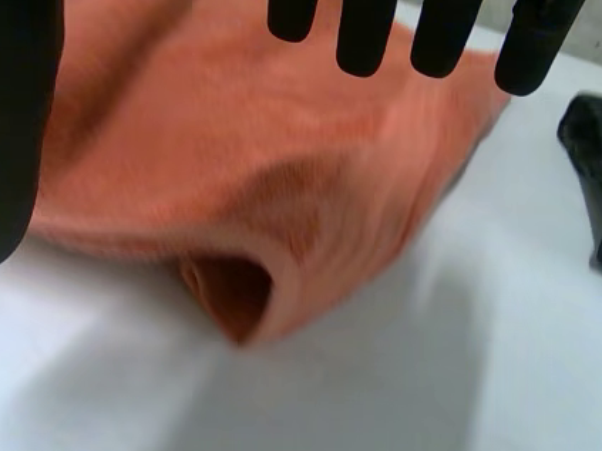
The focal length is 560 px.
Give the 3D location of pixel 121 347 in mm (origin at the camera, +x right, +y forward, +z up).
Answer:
(-52, 159, -35)

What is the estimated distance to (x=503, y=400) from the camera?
0.576ft

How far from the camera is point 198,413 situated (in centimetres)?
14.9

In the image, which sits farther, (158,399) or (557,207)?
(557,207)

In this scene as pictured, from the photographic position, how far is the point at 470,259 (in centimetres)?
23.3

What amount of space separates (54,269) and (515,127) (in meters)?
0.301

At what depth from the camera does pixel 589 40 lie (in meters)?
0.586

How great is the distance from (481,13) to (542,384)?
20.58 inches

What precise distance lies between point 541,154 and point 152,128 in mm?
229

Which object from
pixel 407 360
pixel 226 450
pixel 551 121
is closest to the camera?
pixel 226 450

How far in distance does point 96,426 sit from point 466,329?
12.5 cm

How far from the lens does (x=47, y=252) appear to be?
0.601ft

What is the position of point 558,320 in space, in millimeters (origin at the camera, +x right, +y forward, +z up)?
(96, 213, -36)

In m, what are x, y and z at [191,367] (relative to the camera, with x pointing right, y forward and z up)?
(-0.031, 0.160, -0.041)

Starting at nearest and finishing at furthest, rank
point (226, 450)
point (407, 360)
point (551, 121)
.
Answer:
point (226, 450) → point (407, 360) → point (551, 121)

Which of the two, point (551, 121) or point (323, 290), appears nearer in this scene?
point (323, 290)

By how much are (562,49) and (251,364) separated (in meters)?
0.569

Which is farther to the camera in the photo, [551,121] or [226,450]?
[551,121]

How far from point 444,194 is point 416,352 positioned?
0.110 meters

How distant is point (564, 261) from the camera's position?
0.812 feet

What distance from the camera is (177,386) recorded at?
154 millimetres

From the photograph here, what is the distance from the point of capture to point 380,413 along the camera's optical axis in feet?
0.531

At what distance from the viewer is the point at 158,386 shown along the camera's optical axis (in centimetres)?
15.2
